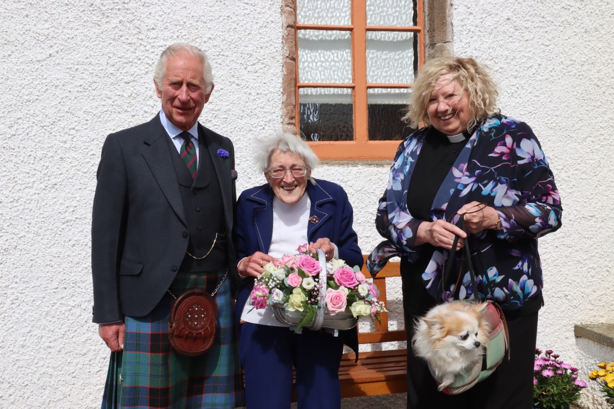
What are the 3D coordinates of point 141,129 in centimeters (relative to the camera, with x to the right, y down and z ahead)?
(-81, -37, 254)

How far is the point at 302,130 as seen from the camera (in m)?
4.50

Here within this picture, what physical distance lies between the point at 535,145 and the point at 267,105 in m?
2.31

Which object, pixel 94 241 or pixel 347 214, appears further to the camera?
pixel 347 214

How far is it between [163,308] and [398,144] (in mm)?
2640

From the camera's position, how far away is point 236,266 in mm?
2721

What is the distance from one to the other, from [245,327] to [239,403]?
1.37 ft

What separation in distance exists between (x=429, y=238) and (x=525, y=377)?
0.77m

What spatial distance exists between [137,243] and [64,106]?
197 cm

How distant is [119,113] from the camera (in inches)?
156

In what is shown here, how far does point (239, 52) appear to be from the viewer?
162 inches

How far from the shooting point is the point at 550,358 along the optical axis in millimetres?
3938

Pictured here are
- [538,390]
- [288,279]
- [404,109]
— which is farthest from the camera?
[404,109]

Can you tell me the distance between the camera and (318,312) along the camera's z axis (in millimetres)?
2307

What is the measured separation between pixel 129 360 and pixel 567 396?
9.94 ft

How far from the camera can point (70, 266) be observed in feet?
12.7

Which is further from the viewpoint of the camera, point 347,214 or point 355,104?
point 355,104

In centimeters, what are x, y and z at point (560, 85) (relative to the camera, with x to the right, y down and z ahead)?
(219, -103, 449)

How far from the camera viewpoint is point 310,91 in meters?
4.52

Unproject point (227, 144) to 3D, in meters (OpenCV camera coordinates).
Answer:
(-0.44, -0.34, 2.89)

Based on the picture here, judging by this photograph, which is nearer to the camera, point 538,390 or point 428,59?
point 538,390

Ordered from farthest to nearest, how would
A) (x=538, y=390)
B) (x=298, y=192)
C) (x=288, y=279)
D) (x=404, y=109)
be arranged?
(x=404, y=109)
(x=538, y=390)
(x=298, y=192)
(x=288, y=279)

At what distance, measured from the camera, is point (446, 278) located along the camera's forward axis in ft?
7.47
